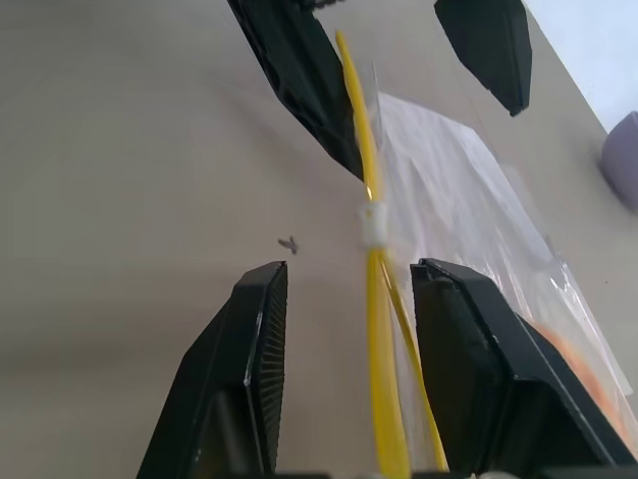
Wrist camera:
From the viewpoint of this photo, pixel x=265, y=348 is 6.7 cm away.
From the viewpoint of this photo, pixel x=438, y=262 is 9.3 cm away.
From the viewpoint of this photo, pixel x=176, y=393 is 6.0 cm away.
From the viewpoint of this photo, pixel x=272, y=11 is 12.6 cm away.
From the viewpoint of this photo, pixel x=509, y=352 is 6.1 cm away.
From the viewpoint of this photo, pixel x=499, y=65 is 14.0 cm away.
